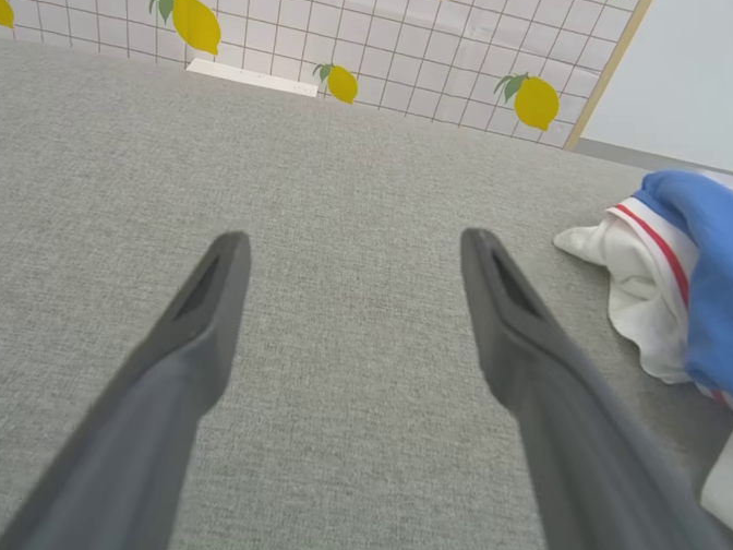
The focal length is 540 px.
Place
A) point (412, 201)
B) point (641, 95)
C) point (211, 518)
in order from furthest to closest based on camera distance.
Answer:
point (641, 95) > point (412, 201) > point (211, 518)

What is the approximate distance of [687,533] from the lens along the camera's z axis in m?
0.06

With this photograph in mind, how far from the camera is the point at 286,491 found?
0.18 metres

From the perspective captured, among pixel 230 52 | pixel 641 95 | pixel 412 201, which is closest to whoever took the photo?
pixel 412 201

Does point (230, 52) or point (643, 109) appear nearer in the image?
point (230, 52)

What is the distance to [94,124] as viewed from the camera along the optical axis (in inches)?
11.79

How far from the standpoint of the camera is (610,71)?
873mm

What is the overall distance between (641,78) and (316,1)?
0.70 metres

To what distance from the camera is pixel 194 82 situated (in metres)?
0.38

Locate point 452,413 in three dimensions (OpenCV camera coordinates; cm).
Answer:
(3.3, 5.3, 21.6)

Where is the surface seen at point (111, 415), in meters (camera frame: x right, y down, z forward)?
(-0.032, 0.018, 0.068)

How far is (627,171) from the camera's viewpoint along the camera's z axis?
17.11 inches

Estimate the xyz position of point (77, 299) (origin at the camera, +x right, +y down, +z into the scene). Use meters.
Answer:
(-0.116, 0.010, 0.209)

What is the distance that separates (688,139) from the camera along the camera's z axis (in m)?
1.17

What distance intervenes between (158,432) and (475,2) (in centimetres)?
87.9

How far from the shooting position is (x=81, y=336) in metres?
0.20

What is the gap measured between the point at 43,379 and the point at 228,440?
0.226 feet

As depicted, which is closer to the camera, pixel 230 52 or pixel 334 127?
pixel 334 127

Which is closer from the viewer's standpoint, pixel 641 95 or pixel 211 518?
pixel 211 518

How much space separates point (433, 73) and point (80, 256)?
778 millimetres

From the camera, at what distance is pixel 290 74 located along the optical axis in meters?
0.89

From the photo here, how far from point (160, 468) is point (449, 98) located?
3.041 ft

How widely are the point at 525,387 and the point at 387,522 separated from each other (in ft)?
0.40
